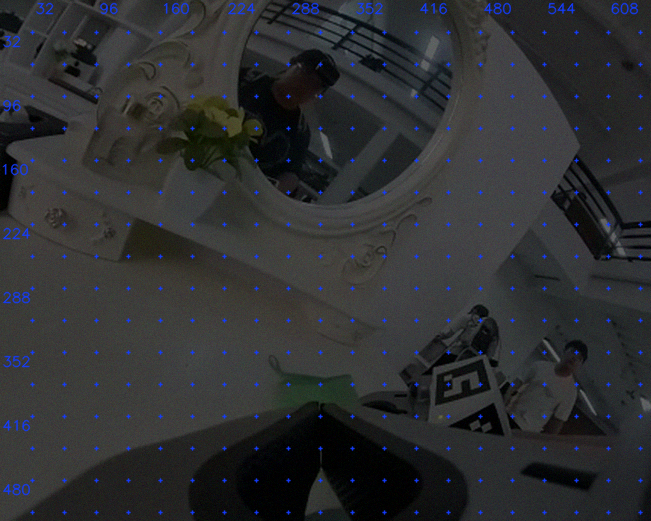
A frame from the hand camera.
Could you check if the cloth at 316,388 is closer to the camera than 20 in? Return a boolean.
true
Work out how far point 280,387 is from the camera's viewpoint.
around 9.9 in
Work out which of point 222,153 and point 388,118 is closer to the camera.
point 222,153
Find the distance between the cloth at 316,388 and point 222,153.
around 11.7 in
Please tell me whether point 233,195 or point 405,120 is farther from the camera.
point 405,120
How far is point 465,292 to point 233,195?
around 34.5 in
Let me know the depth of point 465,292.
around 32.5 in
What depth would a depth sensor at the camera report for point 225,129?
around 9.3 in
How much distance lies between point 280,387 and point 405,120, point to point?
around 136.5 in
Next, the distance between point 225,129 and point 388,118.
around 129.5 in
